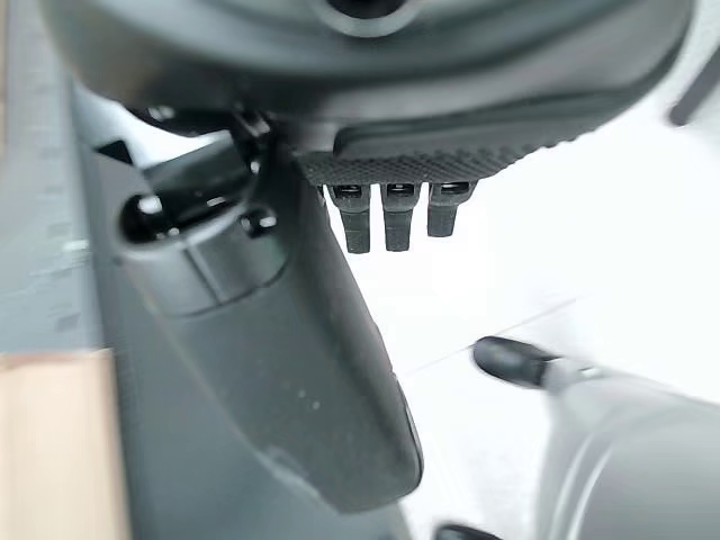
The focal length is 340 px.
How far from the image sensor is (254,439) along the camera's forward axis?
84mm

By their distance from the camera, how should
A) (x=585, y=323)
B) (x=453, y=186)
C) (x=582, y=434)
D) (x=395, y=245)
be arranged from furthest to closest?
(x=585, y=323)
(x=582, y=434)
(x=395, y=245)
(x=453, y=186)

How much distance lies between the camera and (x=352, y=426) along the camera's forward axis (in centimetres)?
8.9

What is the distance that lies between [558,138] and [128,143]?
0.073m

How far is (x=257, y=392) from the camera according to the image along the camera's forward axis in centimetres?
7.4

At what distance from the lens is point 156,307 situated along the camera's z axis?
6.1cm

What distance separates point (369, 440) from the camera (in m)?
0.095

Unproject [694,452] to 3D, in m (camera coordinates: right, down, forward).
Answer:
(0.175, 0.089, 0.171)

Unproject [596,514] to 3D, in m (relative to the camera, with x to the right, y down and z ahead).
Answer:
(0.126, 0.123, 0.175)

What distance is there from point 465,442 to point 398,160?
1.961ft

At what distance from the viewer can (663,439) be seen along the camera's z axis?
188mm

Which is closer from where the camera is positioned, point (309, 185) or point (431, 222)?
point (309, 185)

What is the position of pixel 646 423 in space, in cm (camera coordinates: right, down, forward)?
(17.7, 8.7, 20.5)

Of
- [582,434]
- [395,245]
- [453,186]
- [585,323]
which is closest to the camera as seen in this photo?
[453,186]

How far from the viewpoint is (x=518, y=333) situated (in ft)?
1.849

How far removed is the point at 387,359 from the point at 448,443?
1.832 ft

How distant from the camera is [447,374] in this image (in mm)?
592

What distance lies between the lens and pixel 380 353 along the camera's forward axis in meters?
0.091

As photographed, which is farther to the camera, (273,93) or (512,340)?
(512,340)

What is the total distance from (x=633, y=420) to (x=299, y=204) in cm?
26.1

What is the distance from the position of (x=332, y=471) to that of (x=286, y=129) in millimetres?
91

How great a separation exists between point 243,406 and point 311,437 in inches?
0.80

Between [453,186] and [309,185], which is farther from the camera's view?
[453,186]
